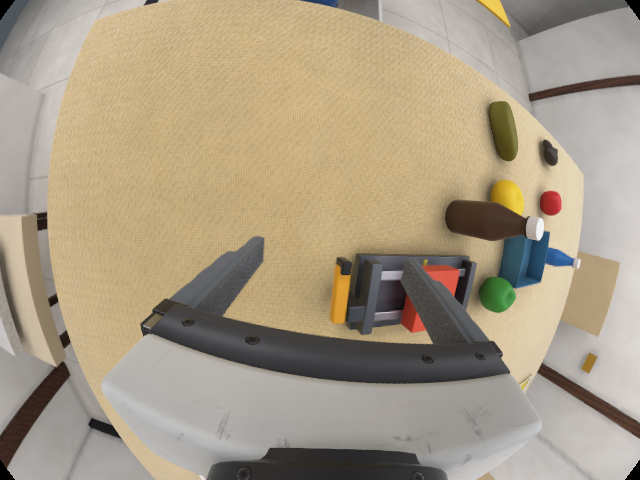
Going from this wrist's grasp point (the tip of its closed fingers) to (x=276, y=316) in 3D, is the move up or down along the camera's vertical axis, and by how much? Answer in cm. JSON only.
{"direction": "down", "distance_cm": 8.4}

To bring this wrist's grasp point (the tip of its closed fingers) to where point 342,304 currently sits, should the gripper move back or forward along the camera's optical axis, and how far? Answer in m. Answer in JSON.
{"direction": "forward", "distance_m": 0.026}

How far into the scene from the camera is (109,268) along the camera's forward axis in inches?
8.96

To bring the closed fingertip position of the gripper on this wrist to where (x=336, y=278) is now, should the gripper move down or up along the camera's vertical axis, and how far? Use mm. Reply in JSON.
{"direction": "down", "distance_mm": 20}

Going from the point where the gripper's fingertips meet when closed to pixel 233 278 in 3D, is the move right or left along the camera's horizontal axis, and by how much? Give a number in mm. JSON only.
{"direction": "left", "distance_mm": 68}

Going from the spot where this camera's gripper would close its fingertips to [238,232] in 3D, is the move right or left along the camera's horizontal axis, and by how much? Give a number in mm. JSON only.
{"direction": "left", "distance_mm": 110}

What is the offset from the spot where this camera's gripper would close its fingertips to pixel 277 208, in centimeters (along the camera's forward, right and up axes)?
(6.8, -6.4, 5.6)

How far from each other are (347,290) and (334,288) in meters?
0.013

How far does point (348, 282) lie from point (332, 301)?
2.8 cm

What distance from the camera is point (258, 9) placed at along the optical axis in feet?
0.699

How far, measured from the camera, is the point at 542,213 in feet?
1.444

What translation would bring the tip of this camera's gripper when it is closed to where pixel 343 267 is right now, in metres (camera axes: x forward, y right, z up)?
(0.015, 0.009, -0.008)

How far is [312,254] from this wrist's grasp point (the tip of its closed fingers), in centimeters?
9.1

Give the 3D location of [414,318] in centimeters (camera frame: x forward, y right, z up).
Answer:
(28.4, 12.7, -10.5)

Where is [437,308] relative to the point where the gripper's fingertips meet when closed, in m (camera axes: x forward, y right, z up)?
(-0.078, 0.060, -0.024)

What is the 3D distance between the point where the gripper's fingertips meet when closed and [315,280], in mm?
103

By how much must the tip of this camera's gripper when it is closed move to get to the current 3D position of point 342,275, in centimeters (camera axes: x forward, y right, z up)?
(2.1, 0.9, -1.7)

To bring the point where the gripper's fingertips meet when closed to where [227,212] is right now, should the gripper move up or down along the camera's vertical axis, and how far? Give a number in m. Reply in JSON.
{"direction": "up", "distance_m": 0.051}

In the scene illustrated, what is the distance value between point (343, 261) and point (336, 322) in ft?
0.222

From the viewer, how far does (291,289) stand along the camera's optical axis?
0.972 feet
